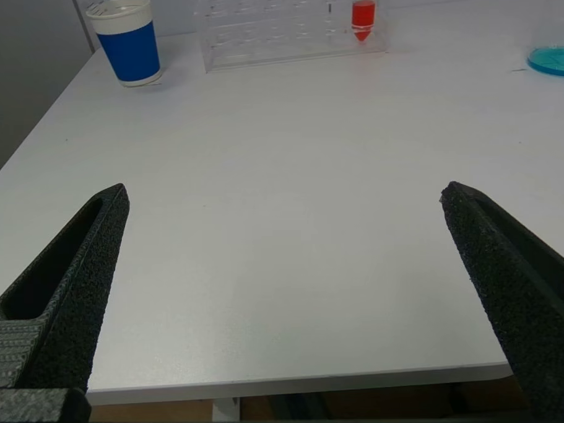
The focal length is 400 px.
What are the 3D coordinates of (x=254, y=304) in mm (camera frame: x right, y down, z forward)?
(-17, 58, 251)

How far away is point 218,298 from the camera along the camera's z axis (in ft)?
0.845

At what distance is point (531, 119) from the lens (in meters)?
0.378

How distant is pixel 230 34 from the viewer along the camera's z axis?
1.871ft

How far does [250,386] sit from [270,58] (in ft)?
1.431

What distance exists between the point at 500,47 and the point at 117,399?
548mm

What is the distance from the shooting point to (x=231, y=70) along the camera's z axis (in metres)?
0.528

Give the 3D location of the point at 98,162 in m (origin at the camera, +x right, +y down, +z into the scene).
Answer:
(-0.184, -0.049, 0.388)

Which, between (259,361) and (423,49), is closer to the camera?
(259,361)

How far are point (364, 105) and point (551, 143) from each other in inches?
6.68

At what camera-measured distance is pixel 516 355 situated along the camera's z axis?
89 millimetres

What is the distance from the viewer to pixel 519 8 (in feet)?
1.951

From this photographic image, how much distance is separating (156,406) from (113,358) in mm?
59

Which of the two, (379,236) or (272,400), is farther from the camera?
(379,236)

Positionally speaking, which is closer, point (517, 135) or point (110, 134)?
point (517, 135)

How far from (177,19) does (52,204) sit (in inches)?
17.60

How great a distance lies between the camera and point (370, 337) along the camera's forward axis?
9.05 inches

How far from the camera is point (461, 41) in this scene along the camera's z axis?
526 mm

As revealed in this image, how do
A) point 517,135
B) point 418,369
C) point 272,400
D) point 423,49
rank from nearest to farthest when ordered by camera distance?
point 418,369, point 272,400, point 517,135, point 423,49

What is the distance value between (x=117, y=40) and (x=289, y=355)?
1.434 feet

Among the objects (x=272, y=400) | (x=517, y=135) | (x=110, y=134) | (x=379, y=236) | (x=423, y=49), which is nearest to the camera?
(x=272, y=400)

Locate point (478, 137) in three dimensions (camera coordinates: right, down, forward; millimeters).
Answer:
(174, -66, 363)

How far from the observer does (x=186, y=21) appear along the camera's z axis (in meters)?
0.662
